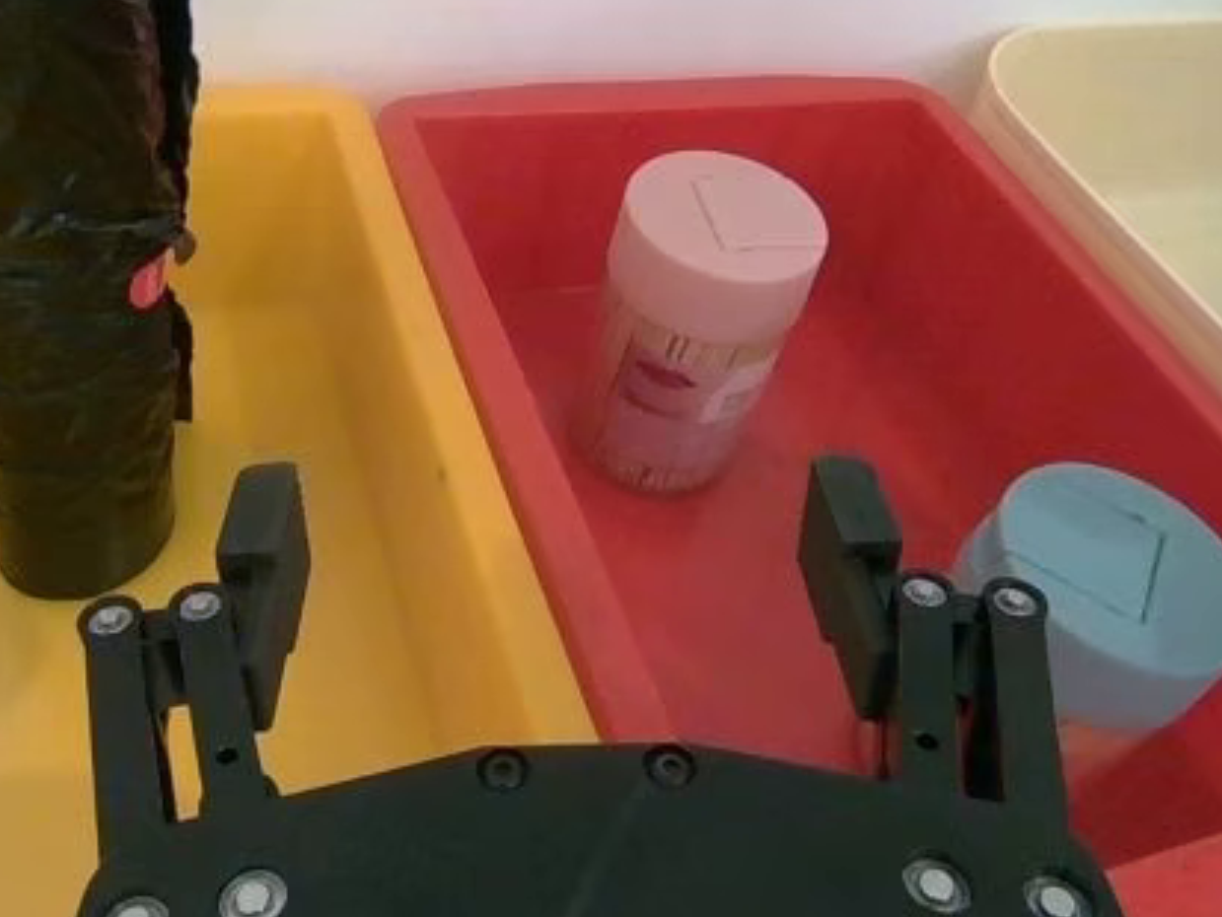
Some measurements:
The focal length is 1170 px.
Physically, the pink-lidded jar is about 10 cm in length.
To fit around the pink-lidded jar, the fingers should spread 5 cm.
